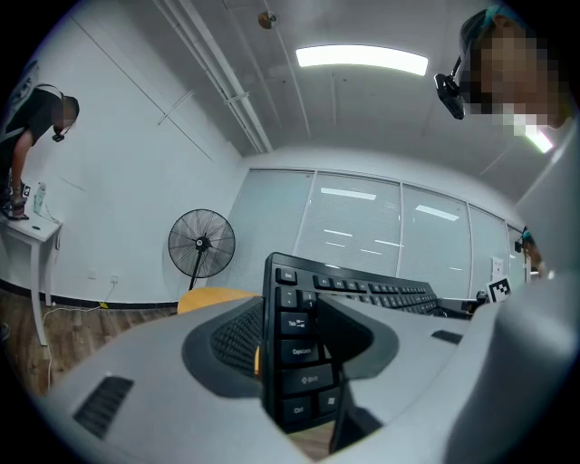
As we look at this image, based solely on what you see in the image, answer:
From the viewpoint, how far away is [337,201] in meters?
1.174

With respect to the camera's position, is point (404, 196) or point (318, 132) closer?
point (404, 196)

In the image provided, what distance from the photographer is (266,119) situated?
5.683ft

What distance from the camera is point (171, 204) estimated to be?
0.959 meters

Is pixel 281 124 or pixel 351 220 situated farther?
pixel 281 124

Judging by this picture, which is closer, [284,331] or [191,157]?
[284,331]

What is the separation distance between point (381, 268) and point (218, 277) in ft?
4.691

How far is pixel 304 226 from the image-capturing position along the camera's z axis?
117.5 cm

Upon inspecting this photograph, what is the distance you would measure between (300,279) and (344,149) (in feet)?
5.798

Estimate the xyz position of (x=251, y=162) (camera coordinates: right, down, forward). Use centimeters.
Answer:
(-51.5, -90.0, 163.6)

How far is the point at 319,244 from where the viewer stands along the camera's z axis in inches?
43.29

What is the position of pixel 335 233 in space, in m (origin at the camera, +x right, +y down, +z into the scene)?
(0.369, 0.015, 1.094)

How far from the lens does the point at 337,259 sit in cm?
103.0

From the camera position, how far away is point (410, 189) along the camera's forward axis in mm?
1041

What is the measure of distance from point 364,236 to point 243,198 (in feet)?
4.118

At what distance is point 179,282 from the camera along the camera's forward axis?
105.3cm

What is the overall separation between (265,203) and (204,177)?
0.714 m
